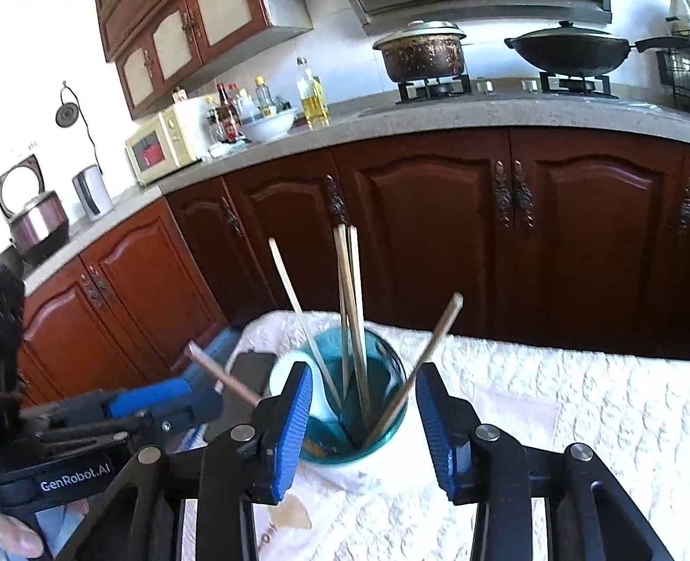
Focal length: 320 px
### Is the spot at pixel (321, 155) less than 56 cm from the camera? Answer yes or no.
No

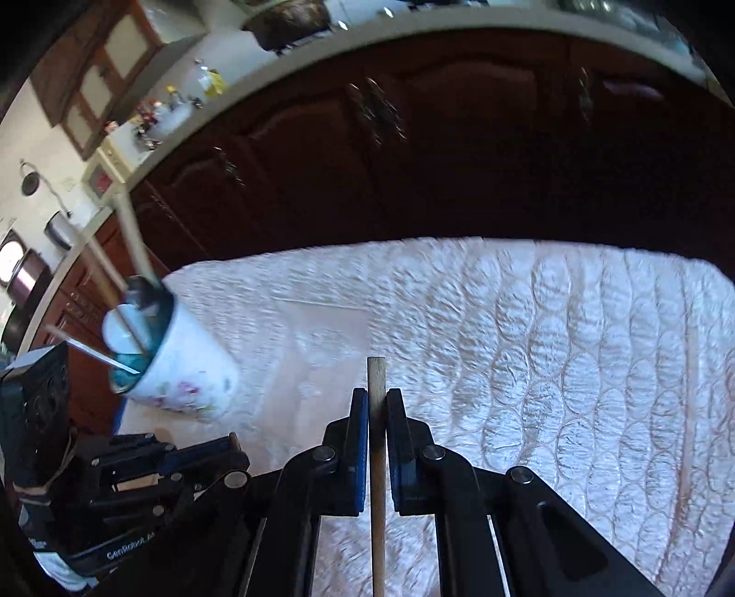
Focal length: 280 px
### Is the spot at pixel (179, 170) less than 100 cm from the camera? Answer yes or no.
Yes

